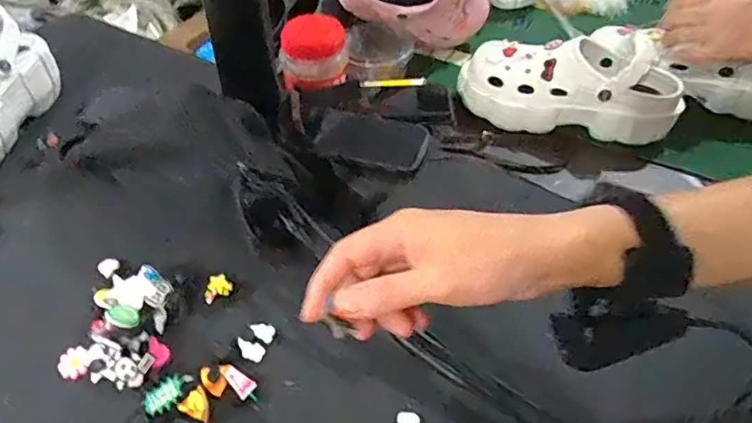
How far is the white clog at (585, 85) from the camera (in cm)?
74.3
